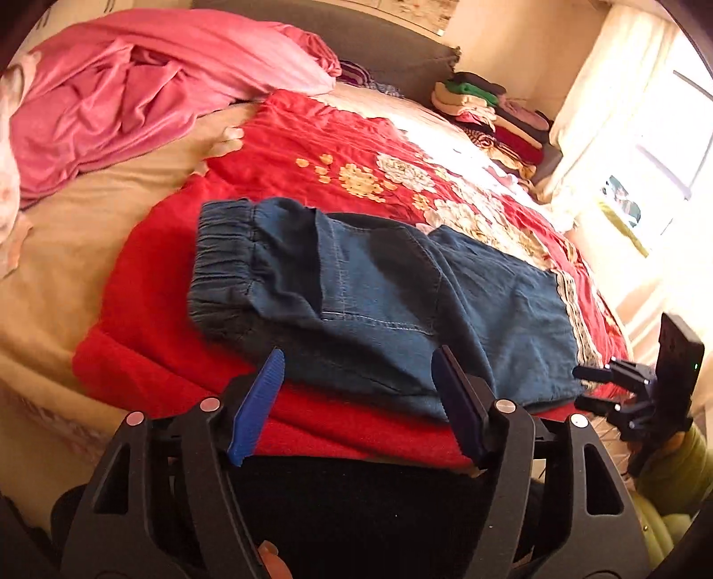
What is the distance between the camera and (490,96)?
1479mm

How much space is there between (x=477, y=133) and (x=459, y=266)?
1746 mm

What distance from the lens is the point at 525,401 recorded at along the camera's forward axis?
0.660 ft

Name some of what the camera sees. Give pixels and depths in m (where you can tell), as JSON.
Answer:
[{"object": "blue denim pants", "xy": [401, 307], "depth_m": 0.184}, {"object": "pink sheet", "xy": [147, 89]}, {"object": "gathered elastic waistband", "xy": [223, 263], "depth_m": 0.148}, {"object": "bed", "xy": [54, 276]}, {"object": "red floral blanket", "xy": [312, 147], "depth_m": 0.353}]

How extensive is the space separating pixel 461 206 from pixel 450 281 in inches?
10.43

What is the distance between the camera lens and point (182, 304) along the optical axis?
0.151 m

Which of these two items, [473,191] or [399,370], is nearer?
[399,370]

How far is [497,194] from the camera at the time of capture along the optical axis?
1.976ft

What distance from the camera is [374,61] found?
153.3 centimetres

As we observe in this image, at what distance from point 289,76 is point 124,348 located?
0.787m

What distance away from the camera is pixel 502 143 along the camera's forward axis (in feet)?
5.198

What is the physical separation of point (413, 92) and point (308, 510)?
2351mm

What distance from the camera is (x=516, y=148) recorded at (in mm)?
1602

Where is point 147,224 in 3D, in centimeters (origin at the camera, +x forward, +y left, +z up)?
(17.4, 17.1, 4.9)

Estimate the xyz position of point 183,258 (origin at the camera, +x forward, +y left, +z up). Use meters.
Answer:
(0.173, 0.126, 0.019)

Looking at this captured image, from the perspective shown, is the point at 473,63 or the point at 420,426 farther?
the point at 473,63

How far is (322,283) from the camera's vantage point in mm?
158

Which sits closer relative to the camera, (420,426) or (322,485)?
(322,485)
